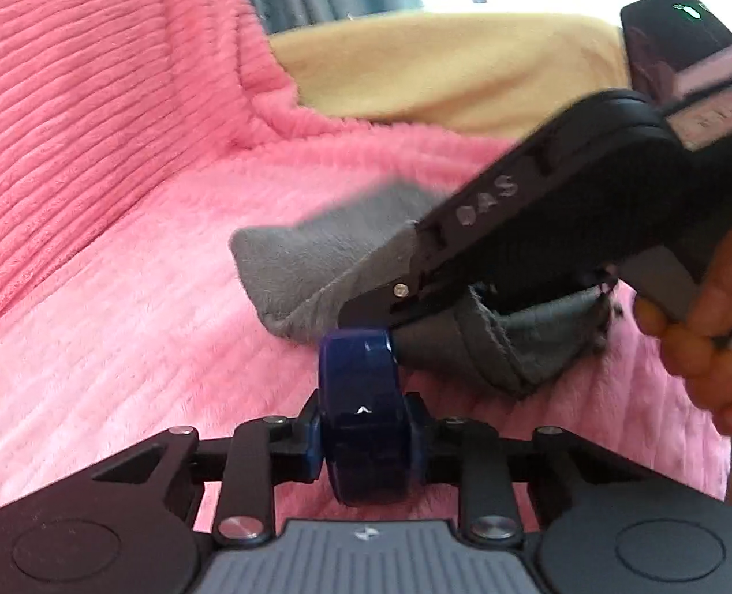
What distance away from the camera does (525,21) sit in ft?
1.16

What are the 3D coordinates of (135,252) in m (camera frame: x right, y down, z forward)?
(-0.211, -0.042, 0.353)

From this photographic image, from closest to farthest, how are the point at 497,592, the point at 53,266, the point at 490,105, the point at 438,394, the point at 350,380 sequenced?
the point at 497,592
the point at 350,380
the point at 438,394
the point at 53,266
the point at 490,105

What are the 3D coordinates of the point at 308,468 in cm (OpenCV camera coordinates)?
(-1.4, 4.1, 9.6)

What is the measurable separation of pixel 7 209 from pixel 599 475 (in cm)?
44.8

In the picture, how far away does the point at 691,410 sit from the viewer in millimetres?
142

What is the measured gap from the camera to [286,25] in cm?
53.7

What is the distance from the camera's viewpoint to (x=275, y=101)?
504 mm

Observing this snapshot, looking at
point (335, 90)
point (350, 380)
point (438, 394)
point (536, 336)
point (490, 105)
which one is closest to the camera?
point (350, 380)

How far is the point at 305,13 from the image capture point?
0.51 metres

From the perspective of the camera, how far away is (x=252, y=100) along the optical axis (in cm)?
50.7

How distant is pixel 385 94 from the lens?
47.4cm

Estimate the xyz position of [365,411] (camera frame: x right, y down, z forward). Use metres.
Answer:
(0.000, 0.031, 0.113)

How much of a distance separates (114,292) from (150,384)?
0.431 feet

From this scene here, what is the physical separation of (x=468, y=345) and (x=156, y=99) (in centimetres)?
47.3

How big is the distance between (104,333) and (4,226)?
0.562 ft

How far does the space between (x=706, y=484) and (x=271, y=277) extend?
227mm

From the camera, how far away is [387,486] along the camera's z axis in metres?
0.12

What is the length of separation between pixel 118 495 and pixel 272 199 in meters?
0.35

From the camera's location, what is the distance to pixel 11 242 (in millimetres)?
294

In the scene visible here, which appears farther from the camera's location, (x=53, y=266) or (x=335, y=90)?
(x=335, y=90)

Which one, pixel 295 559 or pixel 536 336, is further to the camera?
pixel 536 336
